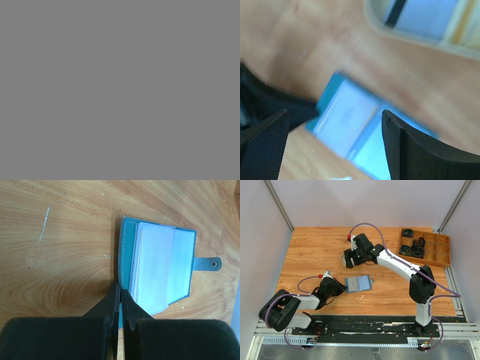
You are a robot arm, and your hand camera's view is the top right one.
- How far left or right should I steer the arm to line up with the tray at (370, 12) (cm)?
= 3.8 right
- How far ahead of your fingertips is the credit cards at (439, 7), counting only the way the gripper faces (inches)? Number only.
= 5.4
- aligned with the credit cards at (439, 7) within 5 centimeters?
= No.
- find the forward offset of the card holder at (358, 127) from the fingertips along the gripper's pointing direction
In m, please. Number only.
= 0.061
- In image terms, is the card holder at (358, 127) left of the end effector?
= No.
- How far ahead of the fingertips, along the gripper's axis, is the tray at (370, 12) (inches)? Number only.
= 6.0
